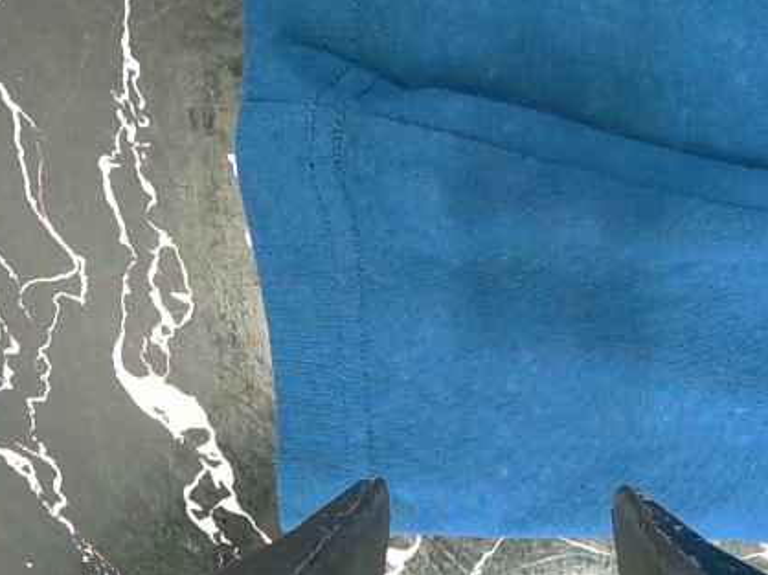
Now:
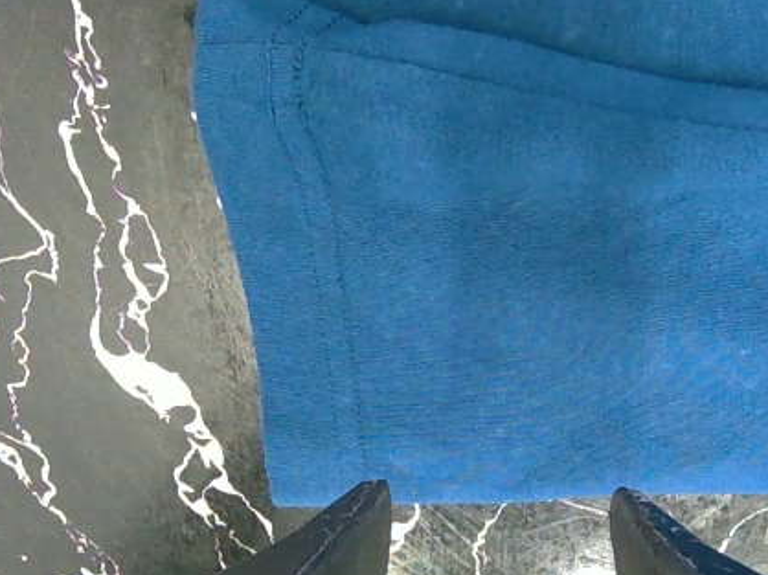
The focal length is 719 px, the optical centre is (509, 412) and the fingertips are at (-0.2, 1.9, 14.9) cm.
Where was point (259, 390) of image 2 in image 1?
[275, 418]
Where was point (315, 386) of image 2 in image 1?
[329, 419]
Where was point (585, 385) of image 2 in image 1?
[588, 433]
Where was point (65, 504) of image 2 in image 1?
[74, 515]
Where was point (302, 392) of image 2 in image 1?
[317, 423]
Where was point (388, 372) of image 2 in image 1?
[401, 409]
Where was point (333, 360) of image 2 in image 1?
[348, 396]
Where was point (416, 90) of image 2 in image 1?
[448, 156]
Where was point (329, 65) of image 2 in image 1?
[369, 128]
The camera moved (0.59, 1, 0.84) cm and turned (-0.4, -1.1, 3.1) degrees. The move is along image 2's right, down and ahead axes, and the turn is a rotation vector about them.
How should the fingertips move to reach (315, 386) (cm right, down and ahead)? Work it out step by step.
Match in image 1: (329, 419)
Lens distortion: small
Without the rotation = (329, 419) rotated by (0.4, 1.1, -3.1) degrees = (344, 423)
Parallax in y = 423 - 386 = 37 px
Pixels from centre = 423 - 412 = 11 px
Depth = (focal length × move down - pixels from centre × move ahead) / parallax = (719 × 1 - 11 × 0.84) / 37 = (719 - 9.24) / 37 = 709.76 / 37 = 19.2 cm
Right of the camera = (x - centre x) × depth / focal length = (315 - 509) × 19.2 / 719 = -5.2 cm
Down from the camera = (y - centre y) × depth / focal length = (386 - 412) × 19.2 / 719 = -0.7 cm
From the fingertips = (right, down, depth) - fingertips = (-5.2, -0.7, 19.2) - (-0.2, 1.9, 14.9) = (-5.0, -2.6, 4.3) cm
Between the fingers? no
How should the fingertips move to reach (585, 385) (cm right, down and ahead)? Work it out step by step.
Match in image 1: (588, 433)
Lens distortion: small
Without the rotation = (588, 433) rotated by (0.4, 1.1, -3.1) degrees = (603, 423)
Parallax in y = 423 - 385 = 38 px
Pixels from centre = 423 - 412 = 11 px
Depth = (focal length × move down - pixels from centre × move ahead) / parallax = (719 × 1 - 11 × 0.84) / 38 = (719 - 9.24) / 38 = 709.76 / 38 = 18.7 cm
Right of the camera = (x - centre x) × depth / focal length = (585 - 509) × 18.7 / 719 = 2.0 cm
Down from the camera = (y - centre y) × depth / focal length = (385 - 412) × 18.7 / 719 = -0.7 cm
From the fingertips = (right, down, depth) - fingertips = (2.0, -0.7, 18.7) - (-0.2, 1.9, 14.9) = (2.2, -2.6, 3.8) cm
Between the fingers? no
